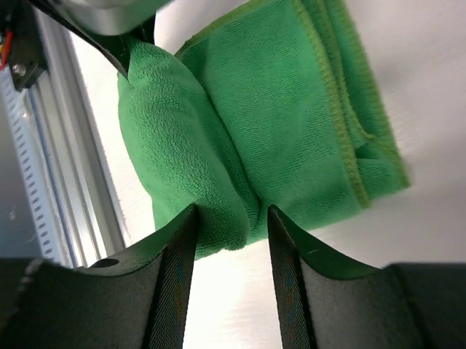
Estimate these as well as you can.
Which direction and how far sideways to align the fingertips with the green towel @ (277, 109)? (Unit: centimetres)
Right: 2.8 cm

How far away does the green towel @ (277, 109) sit from the point where this was shot? (Unit: centimetres)
17.5 cm

